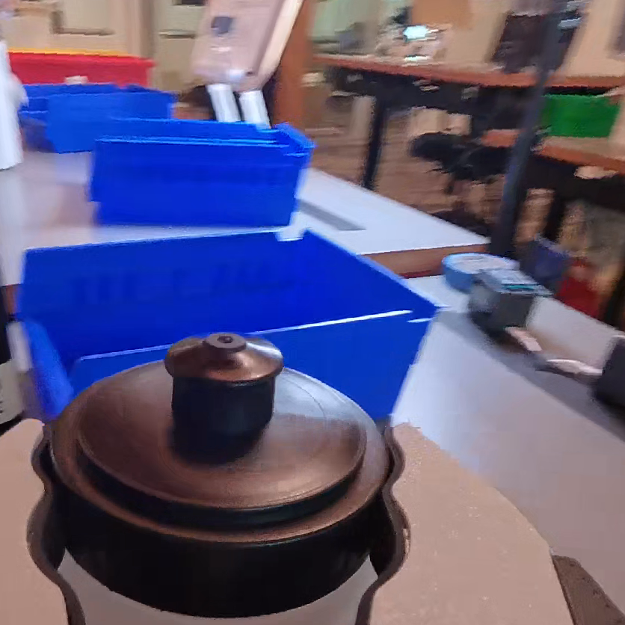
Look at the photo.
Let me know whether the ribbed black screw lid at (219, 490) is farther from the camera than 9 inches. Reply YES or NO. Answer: NO
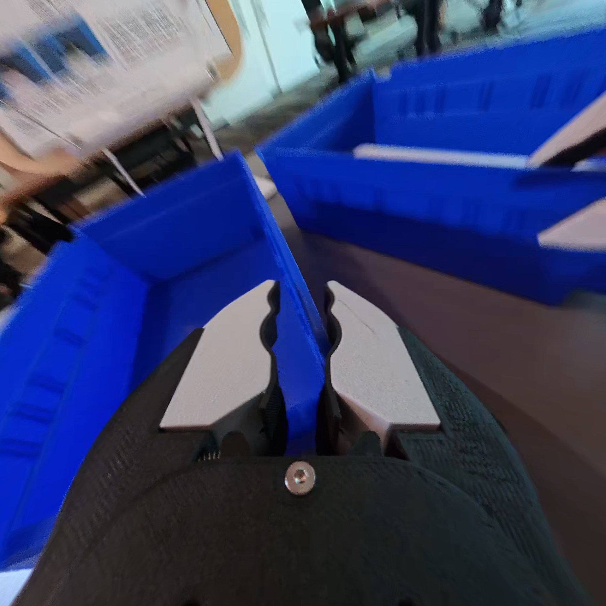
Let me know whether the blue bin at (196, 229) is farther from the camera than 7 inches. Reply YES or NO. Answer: YES
